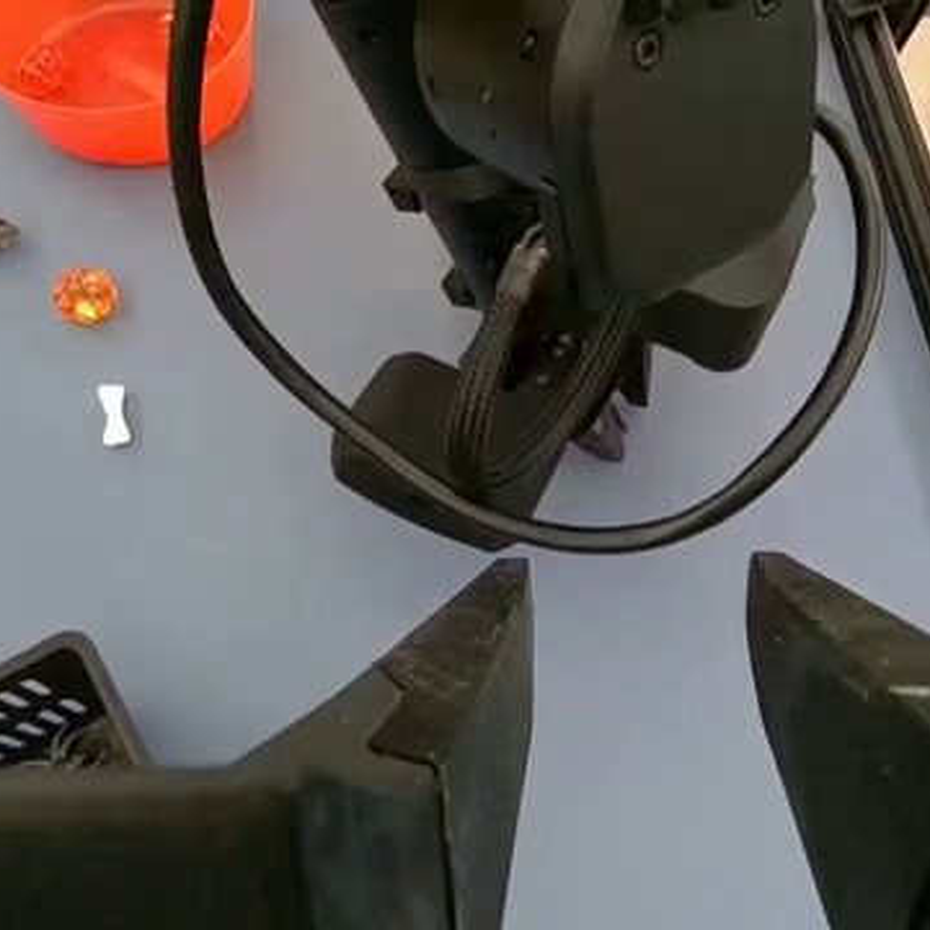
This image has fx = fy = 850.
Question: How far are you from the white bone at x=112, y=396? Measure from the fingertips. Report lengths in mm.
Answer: 287

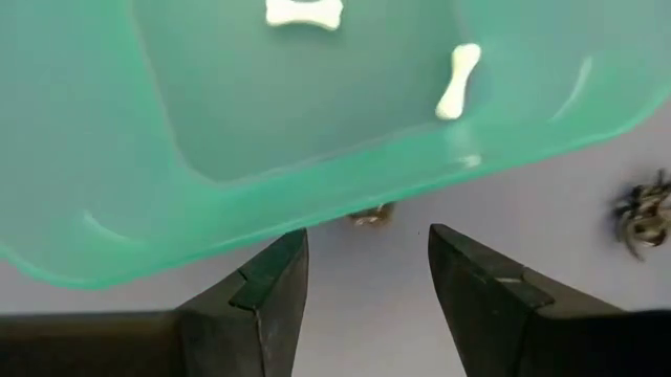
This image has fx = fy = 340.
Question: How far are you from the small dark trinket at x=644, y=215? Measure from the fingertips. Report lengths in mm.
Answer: 108

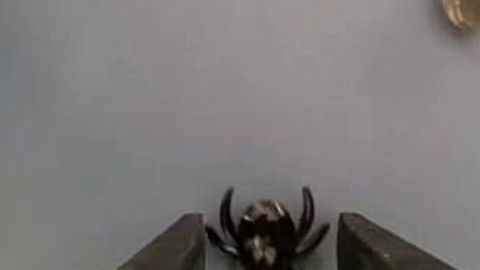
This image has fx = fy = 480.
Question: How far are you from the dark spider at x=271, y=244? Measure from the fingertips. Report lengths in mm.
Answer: 3

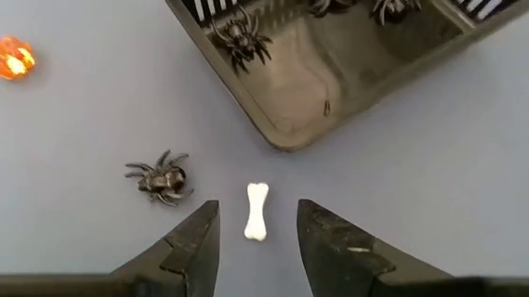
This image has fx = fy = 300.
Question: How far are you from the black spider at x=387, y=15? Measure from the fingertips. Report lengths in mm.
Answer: 140

